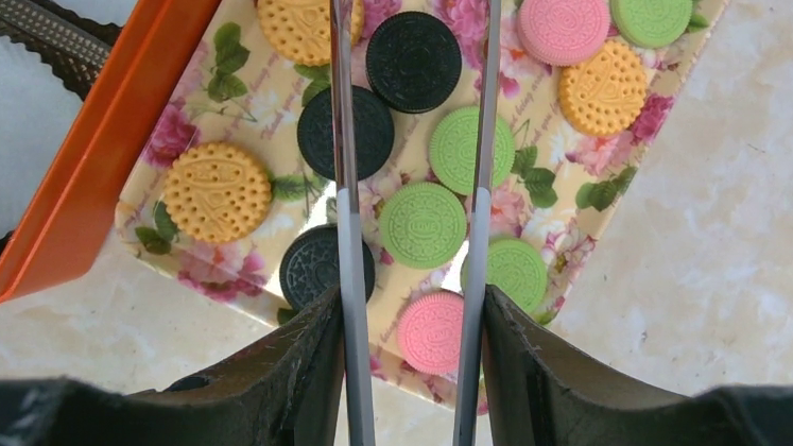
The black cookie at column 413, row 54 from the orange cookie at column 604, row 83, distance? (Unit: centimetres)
Roughly 10 cm.
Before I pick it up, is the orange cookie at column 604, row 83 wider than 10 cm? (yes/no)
No.
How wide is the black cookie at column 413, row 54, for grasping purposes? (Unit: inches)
Around 2 in, I'd say.
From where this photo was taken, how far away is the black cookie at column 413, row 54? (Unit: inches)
It's 9 in away.
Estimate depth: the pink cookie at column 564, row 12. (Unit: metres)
Estimated at 0.23 m.
